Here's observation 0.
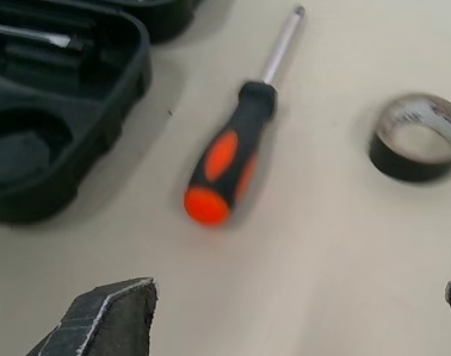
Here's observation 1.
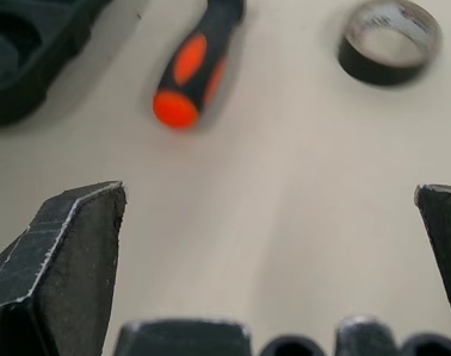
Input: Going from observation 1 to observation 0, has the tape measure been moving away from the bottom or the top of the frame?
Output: the top
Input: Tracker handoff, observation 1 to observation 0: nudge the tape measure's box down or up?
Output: down
